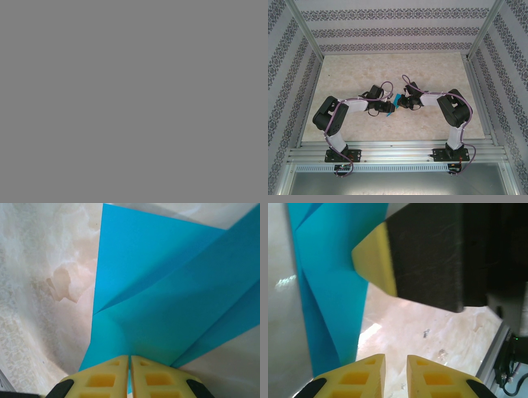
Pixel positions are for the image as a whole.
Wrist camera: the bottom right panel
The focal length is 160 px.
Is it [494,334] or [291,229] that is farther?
[494,334]

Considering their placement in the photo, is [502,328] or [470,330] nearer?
[470,330]

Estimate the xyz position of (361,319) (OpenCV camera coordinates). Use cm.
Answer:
(-2.5, 1.3, 11.3)

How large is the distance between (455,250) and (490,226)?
0.016m

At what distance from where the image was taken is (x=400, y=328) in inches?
5.51

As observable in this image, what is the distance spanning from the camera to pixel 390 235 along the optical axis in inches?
2.68

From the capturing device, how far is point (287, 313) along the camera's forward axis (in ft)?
0.271

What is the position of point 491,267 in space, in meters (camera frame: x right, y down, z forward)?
(0.038, -0.014, 0.068)

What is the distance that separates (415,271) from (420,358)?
0.148 ft

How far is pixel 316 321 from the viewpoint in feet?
0.303

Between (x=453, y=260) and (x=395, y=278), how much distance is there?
26 mm

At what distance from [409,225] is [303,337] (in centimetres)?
7.9

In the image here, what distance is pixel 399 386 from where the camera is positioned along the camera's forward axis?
14.2cm

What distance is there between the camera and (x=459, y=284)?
2.74 inches

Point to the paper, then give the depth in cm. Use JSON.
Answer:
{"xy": [327, 263], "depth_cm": 9.5}

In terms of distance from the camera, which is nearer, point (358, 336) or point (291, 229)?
point (291, 229)

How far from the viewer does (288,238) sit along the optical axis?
0.081 m

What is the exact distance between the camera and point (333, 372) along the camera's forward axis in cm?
6.8
